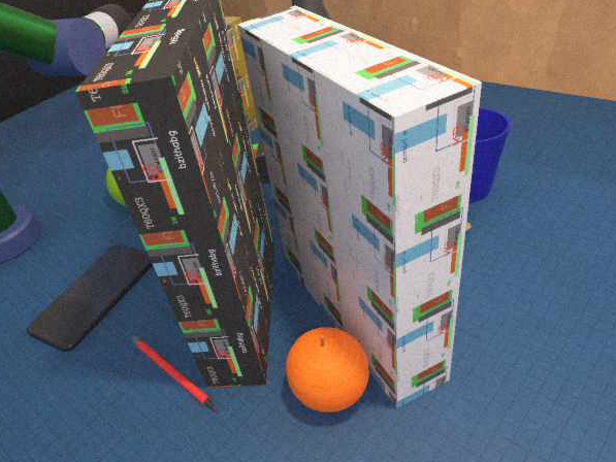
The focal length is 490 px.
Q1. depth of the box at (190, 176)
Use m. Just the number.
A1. 0.299

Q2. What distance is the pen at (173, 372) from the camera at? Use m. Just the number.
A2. 0.457

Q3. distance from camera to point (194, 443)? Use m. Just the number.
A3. 0.408

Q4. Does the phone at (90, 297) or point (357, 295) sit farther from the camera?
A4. phone at (90, 297)

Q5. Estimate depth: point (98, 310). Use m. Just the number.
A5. 0.530

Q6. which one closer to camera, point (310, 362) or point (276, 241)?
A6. point (310, 362)

